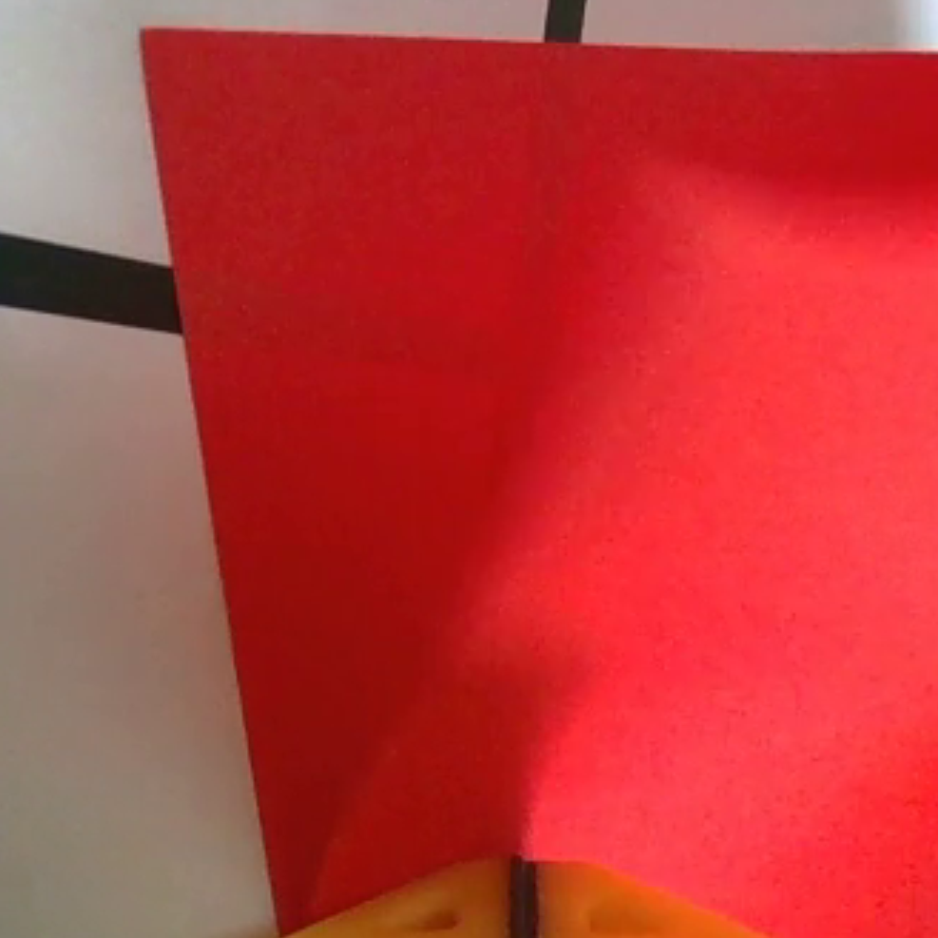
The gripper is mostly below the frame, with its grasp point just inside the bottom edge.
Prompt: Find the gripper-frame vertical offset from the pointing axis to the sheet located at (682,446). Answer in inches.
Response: 1.3 inches up

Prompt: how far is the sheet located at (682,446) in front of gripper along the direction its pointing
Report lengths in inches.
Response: 0.8 inches

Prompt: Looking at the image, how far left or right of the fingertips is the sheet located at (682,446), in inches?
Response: 0.5 inches right

